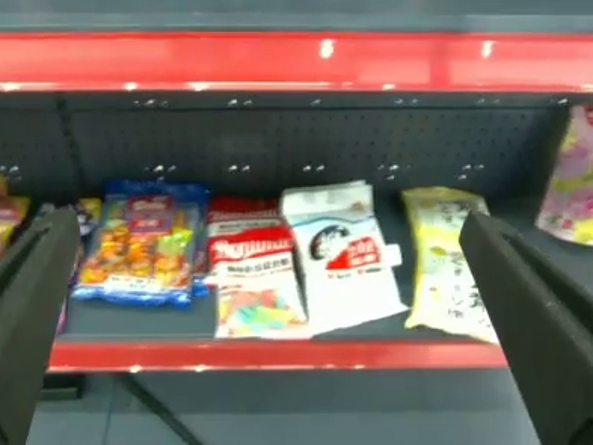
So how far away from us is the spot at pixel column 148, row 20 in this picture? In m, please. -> The camera is 0.357 m from the spot at pixel column 148, row 20.
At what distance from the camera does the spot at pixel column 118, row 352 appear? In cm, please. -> 61.5 cm, roughly.
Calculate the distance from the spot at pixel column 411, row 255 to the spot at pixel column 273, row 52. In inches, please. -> roughly 19.0 in
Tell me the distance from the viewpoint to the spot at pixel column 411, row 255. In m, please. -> Maybe 0.776 m.
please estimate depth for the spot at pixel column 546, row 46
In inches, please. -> The depth is 15.3 in.
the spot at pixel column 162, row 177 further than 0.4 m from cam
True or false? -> True.
